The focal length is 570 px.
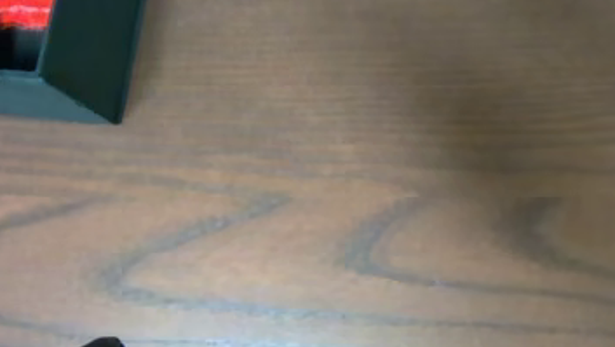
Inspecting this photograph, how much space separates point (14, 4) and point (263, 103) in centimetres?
14.8

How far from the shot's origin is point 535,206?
31.5 centimetres

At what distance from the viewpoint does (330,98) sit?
0.344 meters

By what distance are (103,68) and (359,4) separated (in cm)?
15.3

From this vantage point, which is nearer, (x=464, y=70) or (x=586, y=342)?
(x=586, y=342)

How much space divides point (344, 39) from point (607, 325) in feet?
0.752

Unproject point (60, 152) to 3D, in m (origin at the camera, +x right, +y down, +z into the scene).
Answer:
(-0.143, -0.012, 0.356)

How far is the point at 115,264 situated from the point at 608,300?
28.1cm

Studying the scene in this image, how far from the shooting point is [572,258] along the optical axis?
12.07 inches

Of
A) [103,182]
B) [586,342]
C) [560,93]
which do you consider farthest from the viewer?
[103,182]

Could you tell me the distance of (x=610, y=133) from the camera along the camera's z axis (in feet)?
1.044

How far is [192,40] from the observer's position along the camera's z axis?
0.362 metres

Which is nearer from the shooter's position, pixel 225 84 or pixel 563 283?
pixel 563 283

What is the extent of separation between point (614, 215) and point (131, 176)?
0.284 m

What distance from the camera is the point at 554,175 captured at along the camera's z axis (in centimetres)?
31.8

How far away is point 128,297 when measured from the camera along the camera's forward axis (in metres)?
0.334

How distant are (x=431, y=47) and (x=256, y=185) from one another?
0.135 m

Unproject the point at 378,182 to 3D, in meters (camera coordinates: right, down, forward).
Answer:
(0.043, 0.005, 0.330)

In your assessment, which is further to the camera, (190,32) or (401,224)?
(190,32)

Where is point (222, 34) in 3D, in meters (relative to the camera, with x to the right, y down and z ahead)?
(-0.051, -0.086, 0.361)

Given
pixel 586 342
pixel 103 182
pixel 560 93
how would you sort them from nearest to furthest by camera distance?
pixel 586 342 < pixel 560 93 < pixel 103 182

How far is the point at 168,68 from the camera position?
1.180ft

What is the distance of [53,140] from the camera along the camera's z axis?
1.176ft
